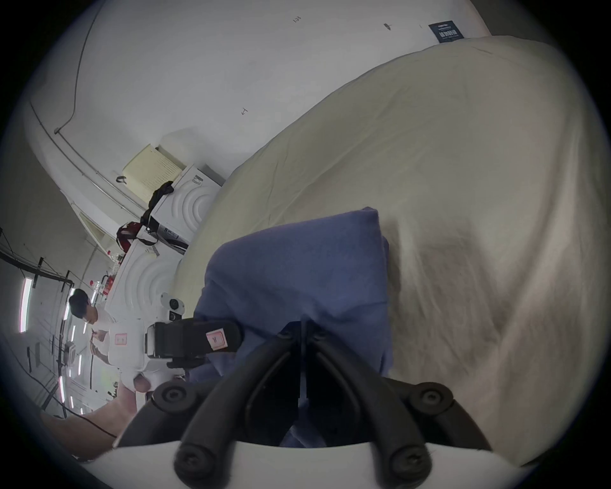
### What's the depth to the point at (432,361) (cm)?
Approximately 6.7 cm.

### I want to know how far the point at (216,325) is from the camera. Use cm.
The depth is 12.7 cm.

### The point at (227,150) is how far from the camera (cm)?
About 118.0 cm.

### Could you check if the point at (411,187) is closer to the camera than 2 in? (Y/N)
N.

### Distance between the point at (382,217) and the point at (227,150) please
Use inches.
approx 55.9 in

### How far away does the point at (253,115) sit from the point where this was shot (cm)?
Somewhere near 92.8 cm.

